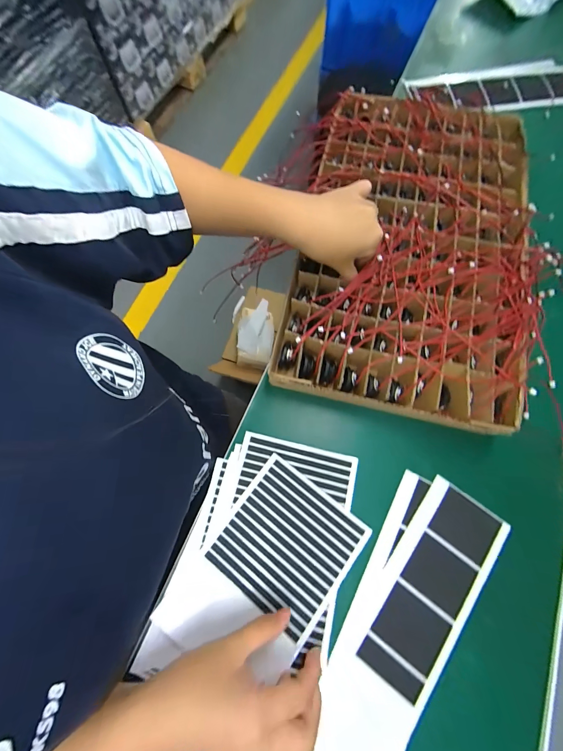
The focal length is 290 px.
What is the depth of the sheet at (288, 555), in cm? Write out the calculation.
Edges: (330, 497), (248, 600)
Physical size ≈ 13.0 cm
Apparent size = √((330 − 248)² + (600 − 497)²) = 132 px
Depth = focal length × physical size ÷ apparent size = 290 × 13.0 ÷ 132 = 28.6 cm
